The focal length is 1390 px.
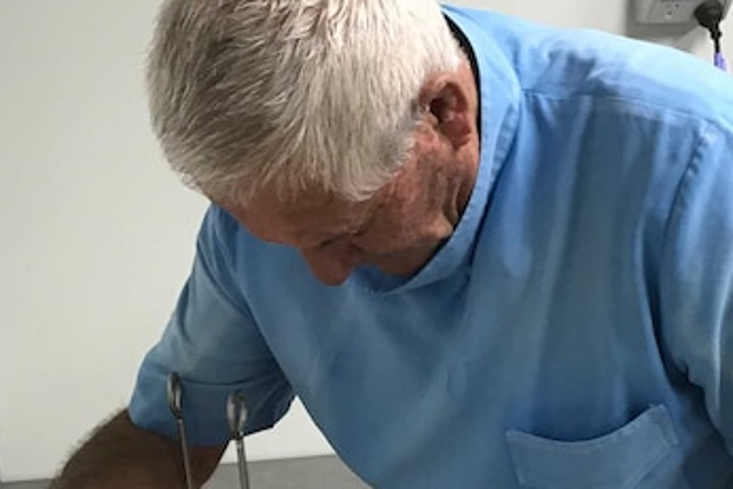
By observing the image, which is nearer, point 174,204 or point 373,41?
point 373,41

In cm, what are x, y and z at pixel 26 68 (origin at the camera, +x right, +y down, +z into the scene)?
(-44, -23, 185)

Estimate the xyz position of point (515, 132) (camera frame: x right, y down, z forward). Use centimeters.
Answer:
(11, -9, 106)

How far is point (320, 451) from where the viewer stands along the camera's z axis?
6.67 feet

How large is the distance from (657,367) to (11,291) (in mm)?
1106

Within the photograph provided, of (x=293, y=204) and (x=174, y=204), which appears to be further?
(x=174, y=204)

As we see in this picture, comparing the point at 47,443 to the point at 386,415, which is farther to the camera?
the point at 47,443

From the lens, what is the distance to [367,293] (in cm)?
112

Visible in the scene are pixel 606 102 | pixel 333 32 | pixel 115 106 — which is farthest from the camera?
pixel 115 106

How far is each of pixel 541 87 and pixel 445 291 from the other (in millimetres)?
174

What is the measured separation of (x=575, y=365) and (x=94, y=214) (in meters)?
1.01

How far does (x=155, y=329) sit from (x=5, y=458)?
0.90 feet

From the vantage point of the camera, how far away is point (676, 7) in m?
1.96

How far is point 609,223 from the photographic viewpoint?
1.02m

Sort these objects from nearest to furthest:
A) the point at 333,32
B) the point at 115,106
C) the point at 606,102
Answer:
the point at 333,32, the point at 606,102, the point at 115,106

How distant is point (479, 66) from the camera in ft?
3.39

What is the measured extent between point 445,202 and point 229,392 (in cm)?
36

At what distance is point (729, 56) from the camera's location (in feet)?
6.71

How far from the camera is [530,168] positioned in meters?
1.06

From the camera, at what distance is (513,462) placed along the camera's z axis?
3.56 ft

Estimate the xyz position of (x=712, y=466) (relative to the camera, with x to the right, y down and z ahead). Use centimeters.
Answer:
(28, 18, 111)

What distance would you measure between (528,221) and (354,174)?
7.5 inches

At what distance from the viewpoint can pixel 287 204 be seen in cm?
93
